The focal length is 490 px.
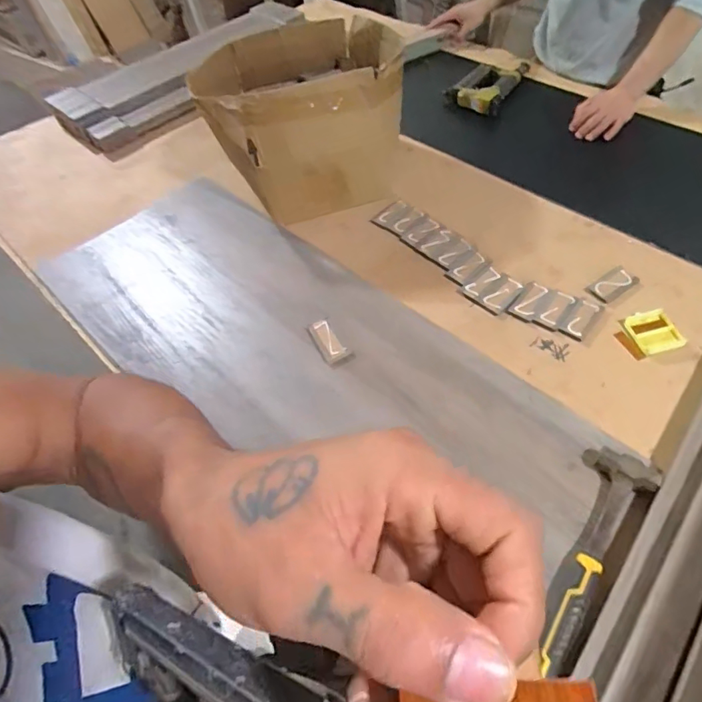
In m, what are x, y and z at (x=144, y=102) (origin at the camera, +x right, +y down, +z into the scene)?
(-0.499, -0.614, 1.238)

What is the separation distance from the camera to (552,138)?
1.015 meters

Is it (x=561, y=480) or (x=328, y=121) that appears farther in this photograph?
(x=328, y=121)

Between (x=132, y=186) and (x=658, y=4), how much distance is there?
4.050 ft

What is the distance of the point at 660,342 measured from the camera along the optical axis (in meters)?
0.687

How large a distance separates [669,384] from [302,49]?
898 millimetres

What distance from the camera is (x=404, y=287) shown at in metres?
0.830

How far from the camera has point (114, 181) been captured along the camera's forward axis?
1177 millimetres

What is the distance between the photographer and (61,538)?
335 millimetres

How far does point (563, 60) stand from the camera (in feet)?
3.631

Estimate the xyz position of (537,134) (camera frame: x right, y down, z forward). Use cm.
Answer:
(42.1, -48.5, 103.0)

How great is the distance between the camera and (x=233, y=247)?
934mm

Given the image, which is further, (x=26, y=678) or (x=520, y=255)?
(x=520, y=255)

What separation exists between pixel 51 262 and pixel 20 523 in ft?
2.705

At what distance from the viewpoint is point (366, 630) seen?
129 mm

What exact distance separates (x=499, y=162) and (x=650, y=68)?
37.5 cm

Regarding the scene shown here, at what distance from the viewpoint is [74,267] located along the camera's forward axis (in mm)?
985

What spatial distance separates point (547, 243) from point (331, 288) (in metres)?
0.400

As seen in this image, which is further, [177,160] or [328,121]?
[177,160]

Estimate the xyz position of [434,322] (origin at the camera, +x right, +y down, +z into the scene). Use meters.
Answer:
(0.139, -0.048, 0.783)

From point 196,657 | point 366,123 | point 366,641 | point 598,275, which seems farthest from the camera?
point 366,123

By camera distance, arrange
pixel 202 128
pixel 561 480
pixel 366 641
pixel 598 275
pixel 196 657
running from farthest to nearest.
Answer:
pixel 202 128 > pixel 598 275 > pixel 561 480 > pixel 196 657 > pixel 366 641

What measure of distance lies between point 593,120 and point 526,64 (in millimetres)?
318
